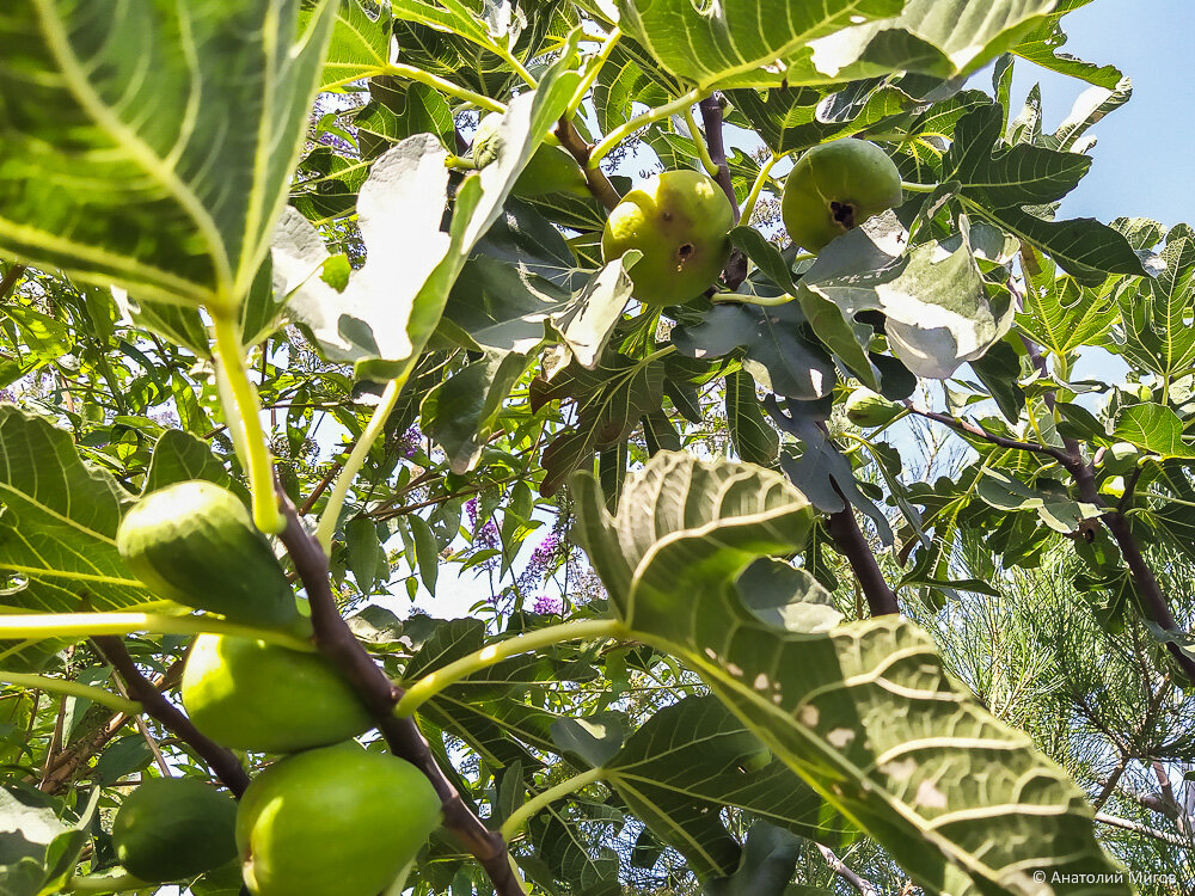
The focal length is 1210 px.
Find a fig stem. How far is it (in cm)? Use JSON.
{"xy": [500, 655], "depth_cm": 33.6}
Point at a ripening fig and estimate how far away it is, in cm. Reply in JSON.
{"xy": [268, 697], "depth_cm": 32.2}
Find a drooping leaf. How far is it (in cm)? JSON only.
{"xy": [410, 225], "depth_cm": 38.7}
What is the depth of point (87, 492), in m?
0.386
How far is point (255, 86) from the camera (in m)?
0.254
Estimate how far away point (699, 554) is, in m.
0.317
